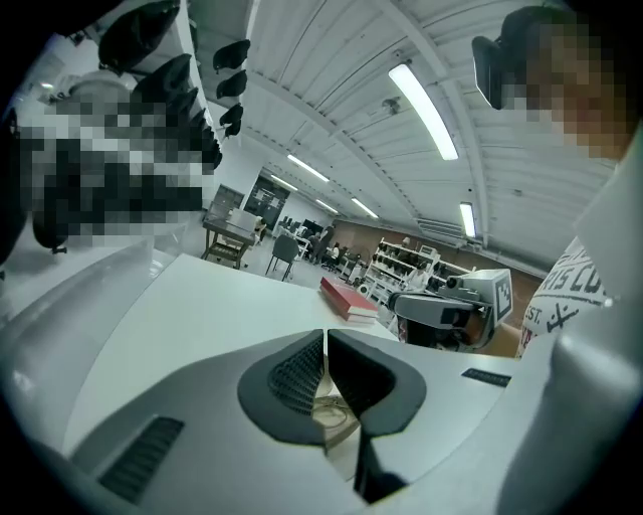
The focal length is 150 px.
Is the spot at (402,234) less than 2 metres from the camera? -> No.
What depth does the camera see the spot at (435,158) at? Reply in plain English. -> It's 1.74 metres away.
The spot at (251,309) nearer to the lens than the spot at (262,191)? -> Yes.
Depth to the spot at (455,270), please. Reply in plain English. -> About 2.90 metres from the camera.
